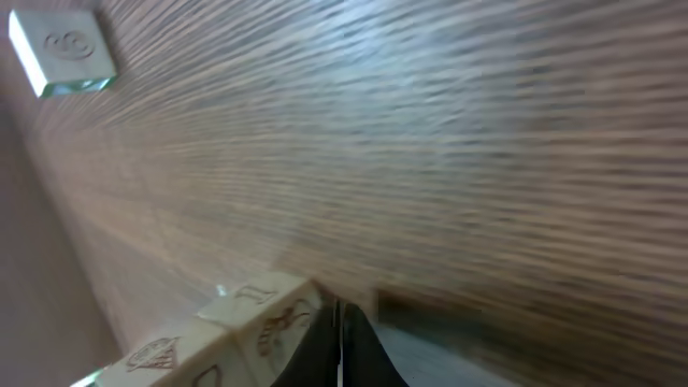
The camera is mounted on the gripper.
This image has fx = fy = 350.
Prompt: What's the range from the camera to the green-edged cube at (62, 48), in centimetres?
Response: Approximately 15 centimetres.

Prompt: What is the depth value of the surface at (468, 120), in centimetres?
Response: Approximately 6 centimetres.

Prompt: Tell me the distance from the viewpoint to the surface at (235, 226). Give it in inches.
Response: Approximately 6 inches.

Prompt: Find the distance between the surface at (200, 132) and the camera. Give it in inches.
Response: Approximately 5 inches.

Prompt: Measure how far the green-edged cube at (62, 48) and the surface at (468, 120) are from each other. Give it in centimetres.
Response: Approximately 18 centimetres.

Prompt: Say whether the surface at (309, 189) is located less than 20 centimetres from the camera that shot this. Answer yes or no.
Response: Yes.

